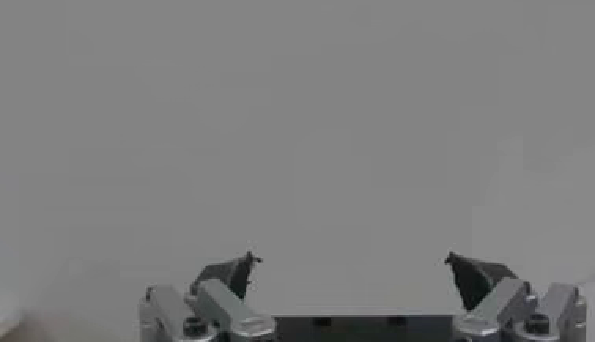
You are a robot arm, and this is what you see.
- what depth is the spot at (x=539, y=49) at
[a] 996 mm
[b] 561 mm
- b
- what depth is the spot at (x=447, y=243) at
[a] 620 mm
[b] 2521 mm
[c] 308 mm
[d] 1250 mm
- a
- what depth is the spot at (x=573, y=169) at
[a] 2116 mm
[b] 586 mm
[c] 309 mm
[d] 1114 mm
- b
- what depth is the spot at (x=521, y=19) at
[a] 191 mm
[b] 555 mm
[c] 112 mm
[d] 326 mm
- b
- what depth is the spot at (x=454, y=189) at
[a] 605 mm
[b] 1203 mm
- a
